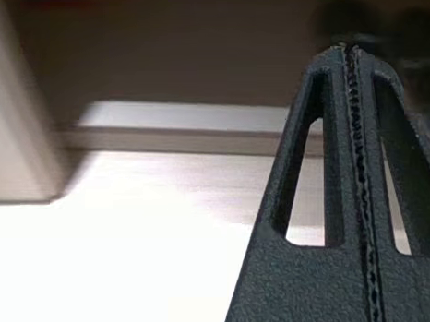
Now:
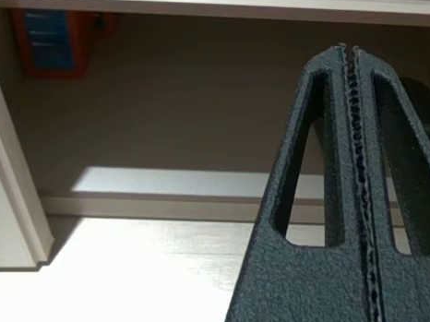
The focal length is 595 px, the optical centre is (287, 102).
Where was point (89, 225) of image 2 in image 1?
[101, 158]
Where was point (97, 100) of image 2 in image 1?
[104, 32]
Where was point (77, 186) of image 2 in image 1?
[87, 121]
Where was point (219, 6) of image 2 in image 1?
out of view
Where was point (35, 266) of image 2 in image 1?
[46, 199]
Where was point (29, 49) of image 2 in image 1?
out of view
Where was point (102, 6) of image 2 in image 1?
out of view
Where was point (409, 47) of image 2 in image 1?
out of view
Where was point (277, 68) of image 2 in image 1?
out of view
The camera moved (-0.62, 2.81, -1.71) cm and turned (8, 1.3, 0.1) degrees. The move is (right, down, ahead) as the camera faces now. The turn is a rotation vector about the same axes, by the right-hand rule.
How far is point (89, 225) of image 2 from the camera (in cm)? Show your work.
In image 1: (101, 158)
Lens distortion: small
Corrected for the turn = (101, 158) rotated by (-8, -1.3, -0.1) degrees = (82, 245)
Shift in y = 245 − 225 = 20 px
Pixels from centre = 245 − 102 = 143 px
Depth = (focal length × move down − pixels from centre × move ahead) / shift = (595 × 2.81 − 143 × (-1.71)) / 20 = (1671.95 − (-244.53)) / 20 = 1916.48 / 20 = 95.8 cm
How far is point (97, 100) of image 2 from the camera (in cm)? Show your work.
In image 1: (104, 32)
Lens distortion: small
Corrected for the turn = (104, 32) rotated by (-8, -1.3, -0.1) degrees = (90, 116)
Shift in y = 116 − 100 = 16 px
Pixels from centre = 116 − 102 = 14 px
Depth = (focal length × move down − pixels from centre × move ahead) / shift = (595 × 2.81 − 14 × (-1.71)) / 16 = (1671.95 − (-23.94)) / 16 = 1695.89 / 16 = 106.0 cm
